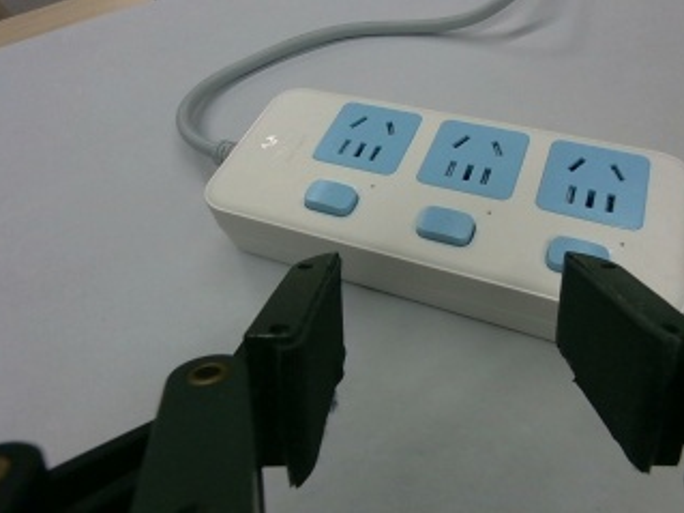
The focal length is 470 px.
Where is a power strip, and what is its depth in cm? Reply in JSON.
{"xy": [453, 200], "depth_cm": 15.9}
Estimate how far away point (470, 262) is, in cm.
14.5
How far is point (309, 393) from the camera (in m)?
0.074
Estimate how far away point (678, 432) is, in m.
0.073
